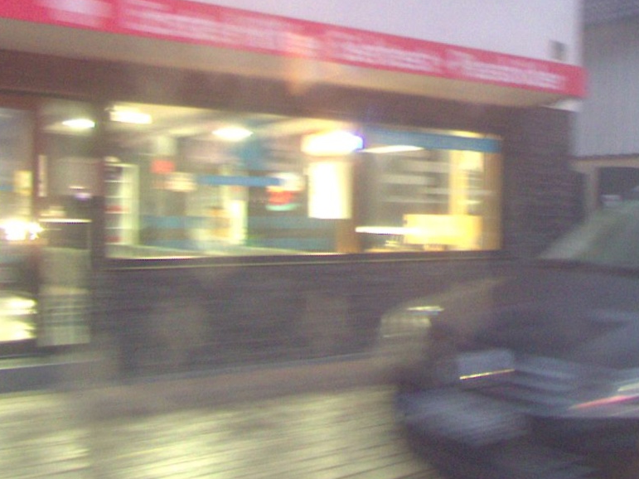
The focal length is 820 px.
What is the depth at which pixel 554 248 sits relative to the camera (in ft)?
16.2

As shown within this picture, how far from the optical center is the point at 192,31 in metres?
6.31

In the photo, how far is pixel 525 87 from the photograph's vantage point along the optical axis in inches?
339

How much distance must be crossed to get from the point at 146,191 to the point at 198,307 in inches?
42.6

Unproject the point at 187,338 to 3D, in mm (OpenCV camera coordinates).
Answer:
(-1149, 835, 7295)

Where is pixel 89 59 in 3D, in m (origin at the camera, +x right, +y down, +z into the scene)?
(-1.90, -1.43, 6.89)

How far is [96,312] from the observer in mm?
7011

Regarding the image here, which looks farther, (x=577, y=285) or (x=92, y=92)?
(x=92, y=92)

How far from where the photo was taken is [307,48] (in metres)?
6.83

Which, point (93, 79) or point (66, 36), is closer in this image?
point (66, 36)

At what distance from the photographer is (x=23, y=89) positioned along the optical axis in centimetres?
689

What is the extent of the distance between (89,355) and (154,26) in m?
2.71

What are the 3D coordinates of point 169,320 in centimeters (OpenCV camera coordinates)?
(-129, 67, 718)

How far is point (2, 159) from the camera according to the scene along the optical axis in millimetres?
6994

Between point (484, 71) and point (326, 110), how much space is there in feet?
5.22

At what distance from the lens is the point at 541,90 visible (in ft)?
29.0

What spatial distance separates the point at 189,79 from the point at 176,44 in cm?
71

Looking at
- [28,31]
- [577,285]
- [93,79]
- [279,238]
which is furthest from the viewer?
[279,238]

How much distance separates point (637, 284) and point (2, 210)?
17.3 ft

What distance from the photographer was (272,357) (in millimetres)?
7714

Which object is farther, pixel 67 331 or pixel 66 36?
pixel 67 331

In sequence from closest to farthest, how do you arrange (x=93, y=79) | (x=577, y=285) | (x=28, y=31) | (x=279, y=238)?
(x=577, y=285), (x=28, y=31), (x=93, y=79), (x=279, y=238)

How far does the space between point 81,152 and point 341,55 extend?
2.40m
